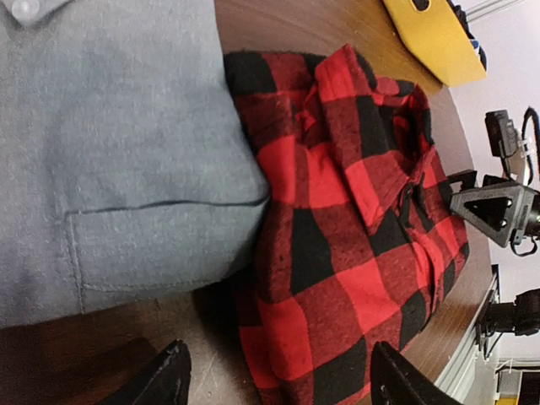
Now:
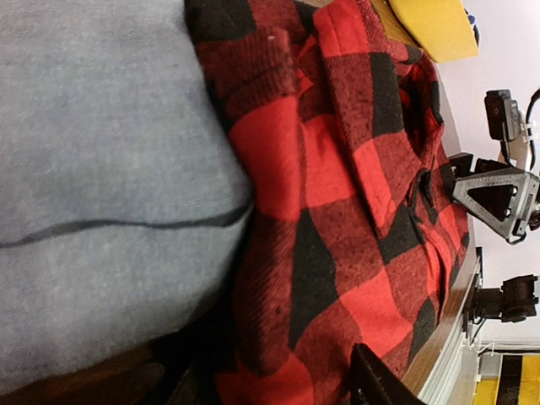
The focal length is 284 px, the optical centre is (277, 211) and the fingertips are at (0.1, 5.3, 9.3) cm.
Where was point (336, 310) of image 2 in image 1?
[331, 281]
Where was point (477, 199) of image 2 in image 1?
[473, 211]
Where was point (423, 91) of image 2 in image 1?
[418, 118]
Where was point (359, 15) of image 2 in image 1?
[347, 68]
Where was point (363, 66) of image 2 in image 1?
[351, 106]
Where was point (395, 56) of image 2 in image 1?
[386, 92]
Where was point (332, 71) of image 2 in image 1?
[327, 111]
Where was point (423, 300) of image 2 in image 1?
[413, 291]
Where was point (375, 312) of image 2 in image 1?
[365, 291]
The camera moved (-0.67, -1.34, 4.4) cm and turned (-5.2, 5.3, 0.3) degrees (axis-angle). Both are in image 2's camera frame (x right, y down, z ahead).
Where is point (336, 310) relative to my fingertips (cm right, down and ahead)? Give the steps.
Match in image 1: (331, 281)
Lens distortion: small
Corrected for the turn = (331, 281) rotated by (5.2, -5.3, -0.3) degrees = (304, 253)
Shift in y = 253 − 310 = -57 px
Pixels from centre = 253 − 211 = 42 px
Depth = (focal length × move down − pixels from centre × move ahead) / shift = (284 × (-1.34) − 42 × 4.4) / (-57) = (-380.56 − 184.8) / (-57) = -565.36 / (-57) = 9.9 cm
Right of the camera ≈ 2.2 cm
Down from the camera ≈ 3.7 cm
From the fingertips = (right, down, depth) − fingertips = (2.2, 3.7, 9.9) − (0.1, 5.3, 9.3) = (2.1, -1.6, 0.6) cm
Between the fingers? maybe
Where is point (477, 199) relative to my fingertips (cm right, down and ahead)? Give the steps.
Match in image 1: (473, 211)
Lens distortion: large, but it has little effect on this depth
Corrected for the turn = (473, 211) rotated by (5.2, -5.3, -0.3) degrees = (437, 185)
Shift in x = 437 − 477 = -40 px
Pixels from centre = 437 − 277 = 160 px
Depth = (focal length × move right − pixels from centre × move ahead) / shift = (284 × (-0.67) − 160 × 4.4) / (-40) = (-190.28 − 704) / (-40) = -894.28 / (-40) = 22.4 cm
Right of the camera ≈ 19.0 cm
Down from the camera ≈ -1.1 cm
From the fingertips = (right, down, depth) − fingertips = (19.0, -1.1, 22.4) − (0.1, 5.3, 9.3) = (18.9, -6.4, 13.1) cm
Between the fingers? no
